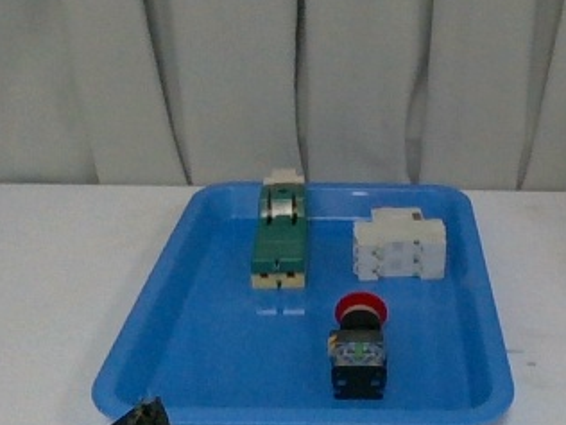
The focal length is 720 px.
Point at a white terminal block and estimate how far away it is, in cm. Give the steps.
Location: (396, 244)
Edge pixels: (355, 244), (445, 244)
Apparent span = 445 - 355 = 90 px
True span ≈ 7.4 cm
Depth = focal length · true span / apparent span = 720 · 7.4 / 90 = 59.2 cm
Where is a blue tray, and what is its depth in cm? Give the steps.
Location: (230, 352)
Edge pixels: (134, 305), (494, 310)
Apparent span = √((494 - 134)² + (310 - 305)²) = 360 px
True span ≈ 26.3 cm
Depth = focal length · true span / apparent span = 720 · 26.3 / 360 = 52.6 cm
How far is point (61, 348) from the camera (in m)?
0.535
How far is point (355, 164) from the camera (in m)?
0.736
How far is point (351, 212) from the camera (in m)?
0.699
